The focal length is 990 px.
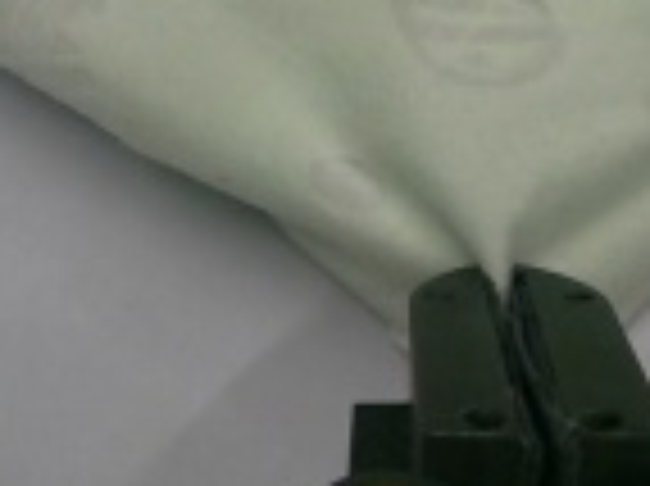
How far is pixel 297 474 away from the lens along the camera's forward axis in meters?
0.11

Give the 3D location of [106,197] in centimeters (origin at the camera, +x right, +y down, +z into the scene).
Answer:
(-2.7, -0.6, 12.7)

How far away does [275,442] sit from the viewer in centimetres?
11.0

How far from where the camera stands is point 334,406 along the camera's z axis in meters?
0.11

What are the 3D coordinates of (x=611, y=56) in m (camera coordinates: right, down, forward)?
(0.030, -0.019, 0.101)

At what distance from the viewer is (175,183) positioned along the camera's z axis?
128 mm

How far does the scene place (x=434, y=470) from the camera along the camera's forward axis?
7.3 cm

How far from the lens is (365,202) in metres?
0.10

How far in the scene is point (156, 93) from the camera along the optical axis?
10.1 cm

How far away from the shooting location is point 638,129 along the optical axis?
9.7cm

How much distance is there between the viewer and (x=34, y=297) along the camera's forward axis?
0.392 feet

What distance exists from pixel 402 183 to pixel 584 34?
0.03 metres

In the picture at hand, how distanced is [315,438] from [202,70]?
0.04m

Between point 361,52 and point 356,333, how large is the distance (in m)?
0.03

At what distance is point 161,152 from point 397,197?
2.5 centimetres

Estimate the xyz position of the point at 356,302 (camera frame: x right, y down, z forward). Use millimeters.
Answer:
(4, 7, 111)
